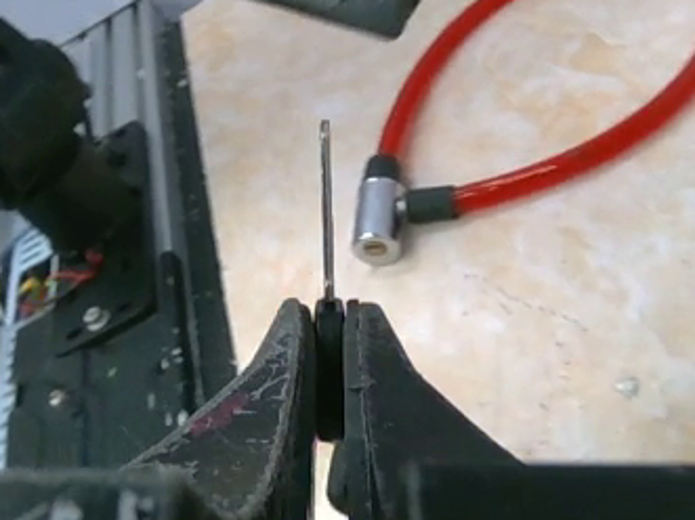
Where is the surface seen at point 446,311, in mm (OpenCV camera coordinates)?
(46, 24, 387)

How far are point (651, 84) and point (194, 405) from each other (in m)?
0.287

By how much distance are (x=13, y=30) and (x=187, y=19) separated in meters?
0.259

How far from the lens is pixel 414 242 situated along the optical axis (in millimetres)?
423

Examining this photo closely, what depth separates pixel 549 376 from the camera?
343mm

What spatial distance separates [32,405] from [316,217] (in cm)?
19.4

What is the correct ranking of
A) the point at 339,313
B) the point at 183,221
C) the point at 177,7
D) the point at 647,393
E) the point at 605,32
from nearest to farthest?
1. the point at 339,313
2. the point at 647,393
3. the point at 605,32
4. the point at 183,221
5. the point at 177,7

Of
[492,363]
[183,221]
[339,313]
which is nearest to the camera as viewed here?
[339,313]

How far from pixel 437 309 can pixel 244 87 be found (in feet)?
0.903

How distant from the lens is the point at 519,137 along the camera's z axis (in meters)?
0.432

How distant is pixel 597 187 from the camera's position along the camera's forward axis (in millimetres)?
388

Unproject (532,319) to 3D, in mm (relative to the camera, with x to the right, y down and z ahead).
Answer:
(81, 26, 363)

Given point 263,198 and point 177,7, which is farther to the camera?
point 177,7

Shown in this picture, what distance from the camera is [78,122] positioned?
0.488m

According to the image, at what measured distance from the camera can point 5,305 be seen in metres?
0.554

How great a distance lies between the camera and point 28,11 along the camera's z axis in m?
0.759

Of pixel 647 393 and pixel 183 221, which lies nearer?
pixel 647 393

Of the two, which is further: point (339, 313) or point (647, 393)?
point (647, 393)

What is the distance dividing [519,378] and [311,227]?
165mm

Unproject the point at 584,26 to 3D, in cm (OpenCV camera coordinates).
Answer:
(13.6, -13.4, 45.9)

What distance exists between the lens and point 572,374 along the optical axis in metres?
0.338

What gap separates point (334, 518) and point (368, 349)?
0.92 inches

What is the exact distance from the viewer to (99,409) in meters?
0.451
